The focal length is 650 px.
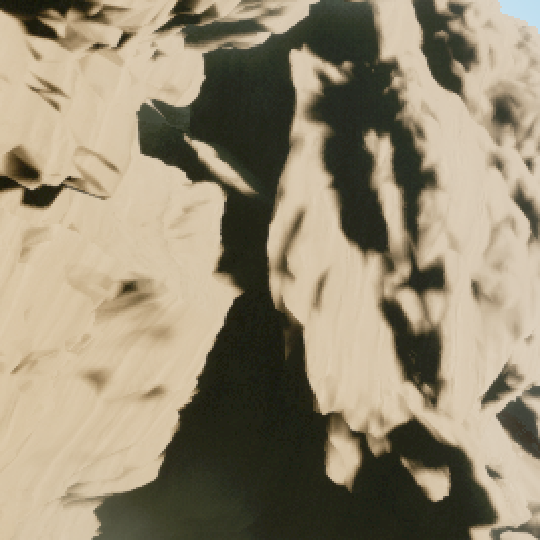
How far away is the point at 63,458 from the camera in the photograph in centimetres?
2553

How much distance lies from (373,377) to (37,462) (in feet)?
50.8

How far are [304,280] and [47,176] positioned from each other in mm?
15915

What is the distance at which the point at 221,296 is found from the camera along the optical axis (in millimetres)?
28849

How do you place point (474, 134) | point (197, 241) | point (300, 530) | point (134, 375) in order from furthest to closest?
point (474, 134) > point (300, 530) > point (197, 241) > point (134, 375)

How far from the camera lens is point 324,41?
135 ft

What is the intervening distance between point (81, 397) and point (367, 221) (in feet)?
59.9

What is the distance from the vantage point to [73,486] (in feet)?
88.5

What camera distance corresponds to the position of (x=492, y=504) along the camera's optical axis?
3086cm

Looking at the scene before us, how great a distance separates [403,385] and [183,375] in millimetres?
12418

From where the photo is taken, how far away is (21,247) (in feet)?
59.4

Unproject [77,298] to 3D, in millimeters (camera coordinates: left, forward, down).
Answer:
(5426, 20240, 879)

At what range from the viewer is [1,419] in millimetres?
19452

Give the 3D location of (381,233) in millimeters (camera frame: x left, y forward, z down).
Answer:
(-6434, 35808, -2015)

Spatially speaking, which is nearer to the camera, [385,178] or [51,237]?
[51,237]

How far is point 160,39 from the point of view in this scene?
71.5 feet

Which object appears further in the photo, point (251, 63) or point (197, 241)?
point (251, 63)

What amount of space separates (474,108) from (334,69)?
1066 cm

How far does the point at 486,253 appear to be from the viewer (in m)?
38.2

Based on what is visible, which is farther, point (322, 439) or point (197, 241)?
point (322, 439)

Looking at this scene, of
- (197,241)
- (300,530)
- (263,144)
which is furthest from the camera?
(263,144)

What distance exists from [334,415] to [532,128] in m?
26.9

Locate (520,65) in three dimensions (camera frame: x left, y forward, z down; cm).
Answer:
(-1866, 4596, -1506)
